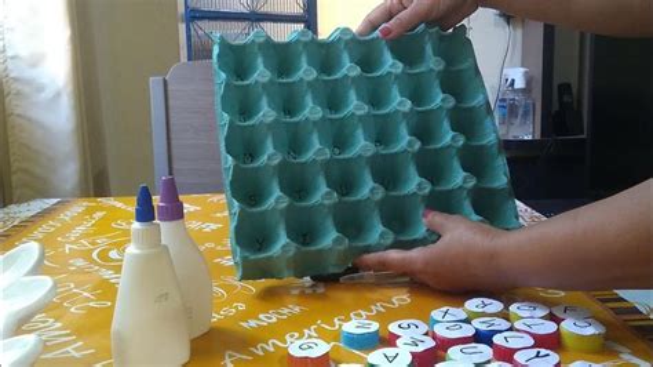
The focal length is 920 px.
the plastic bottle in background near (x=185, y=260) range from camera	72.2 centimetres.
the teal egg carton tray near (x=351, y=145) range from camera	87.7 centimetres.
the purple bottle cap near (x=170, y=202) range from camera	71.9 centimetres.
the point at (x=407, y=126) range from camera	88.7 centimetres.
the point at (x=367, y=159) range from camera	86.7 centimetres.
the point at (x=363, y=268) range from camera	85.2 centimetres.
